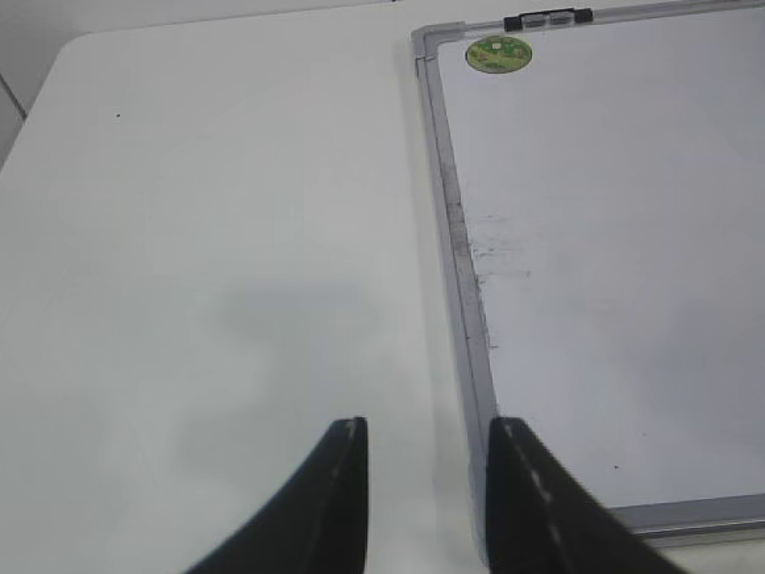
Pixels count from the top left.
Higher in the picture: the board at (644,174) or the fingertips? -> the board at (644,174)
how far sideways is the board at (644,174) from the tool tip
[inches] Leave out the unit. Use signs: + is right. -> +6.0
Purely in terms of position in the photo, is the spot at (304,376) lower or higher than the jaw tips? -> higher
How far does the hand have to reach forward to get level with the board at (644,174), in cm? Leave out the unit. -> 34.5
